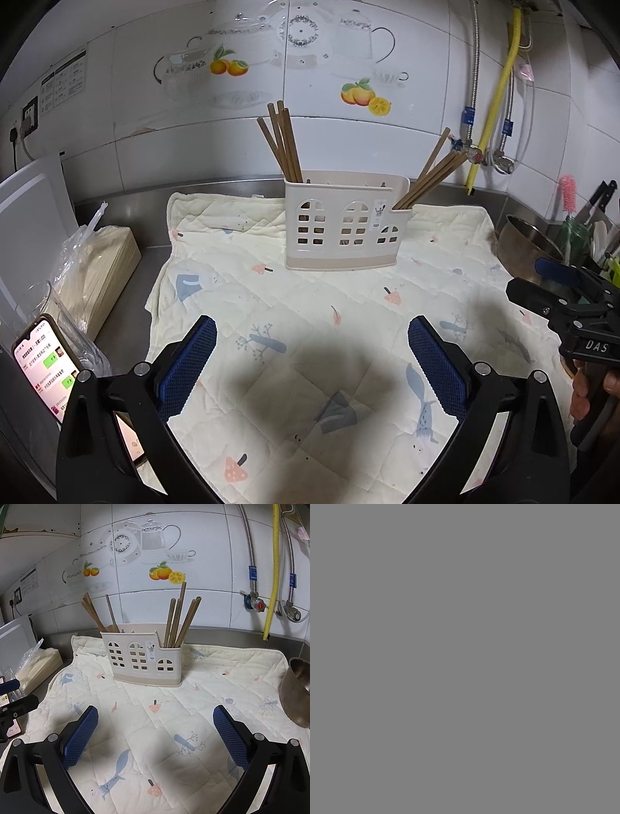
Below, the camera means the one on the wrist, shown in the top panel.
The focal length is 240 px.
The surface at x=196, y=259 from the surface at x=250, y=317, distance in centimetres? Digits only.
14.9

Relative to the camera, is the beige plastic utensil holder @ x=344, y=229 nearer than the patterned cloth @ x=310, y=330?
no

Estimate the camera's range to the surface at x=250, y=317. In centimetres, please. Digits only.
29.0

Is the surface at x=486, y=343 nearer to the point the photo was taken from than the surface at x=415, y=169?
yes

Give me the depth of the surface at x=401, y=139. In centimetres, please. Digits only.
41.4

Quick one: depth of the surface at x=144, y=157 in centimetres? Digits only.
33.8

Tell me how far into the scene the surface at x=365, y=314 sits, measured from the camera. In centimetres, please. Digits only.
30.6

